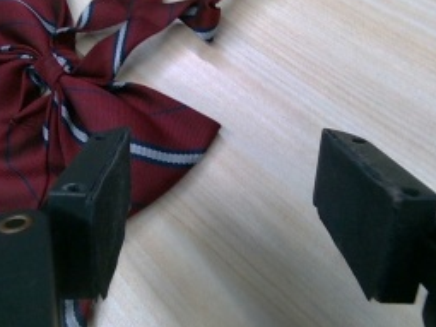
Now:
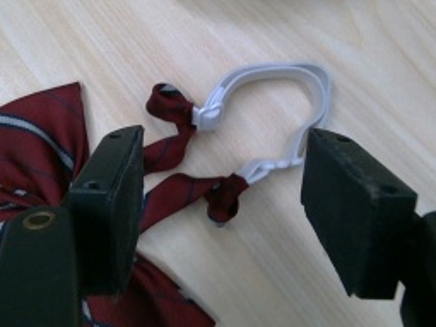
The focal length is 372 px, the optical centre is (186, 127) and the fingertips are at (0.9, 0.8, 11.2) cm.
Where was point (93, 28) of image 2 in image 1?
out of view
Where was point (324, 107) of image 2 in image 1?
out of view
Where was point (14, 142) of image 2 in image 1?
out of view
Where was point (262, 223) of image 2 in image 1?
[251, 35]
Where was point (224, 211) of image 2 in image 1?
[207, 21]
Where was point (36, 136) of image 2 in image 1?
[17, 4]
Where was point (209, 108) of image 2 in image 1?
out of view
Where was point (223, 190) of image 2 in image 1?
[200, 12]
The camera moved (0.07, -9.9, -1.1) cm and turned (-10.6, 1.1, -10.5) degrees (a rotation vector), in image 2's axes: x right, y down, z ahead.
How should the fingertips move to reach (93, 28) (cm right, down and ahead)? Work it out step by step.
Match in image 1: out of view, so can't triangulate
Estimated depth ≈ 18.0 cm
Right of the camera = (x − centre x) × depth / focal length = (93 − 186) × 18.0 / 372 = -4.5 cm
Down from the camera = (y − centre y) × depth / focal length = (28 − 127) × 18.0 / 372 = -4.8 cm
From the fingertips = (right, down, depth) − fingertips = (-4.5, -4.8, 18.0) − (0.9, 0.8, 11.2) = (-5.4, -5.6, 6.8) cm
Would closing now pinch that exact spot? no
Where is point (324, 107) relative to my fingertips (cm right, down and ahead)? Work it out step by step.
Match in image 1: out of view, so can't triangulate
Estimated depth ≈ 16.0 cm
Right of the camera = (x − centre x) × depth / focal length = (324 − 186) × 16.0 / 372 = 5.9 cm
Down from the camera = (y − centre y) × depth / focal length = (107 − 127) × 16.0 / 372 = -0.9 cm
From the fingertips = (right, down, depth) − fingertips = (5.9, -0.9, 16.0) − (0.9, 0.8, 11.2) = (5.0, -1.7, 4.8) cm
Would closing now pinch that exact spot? no
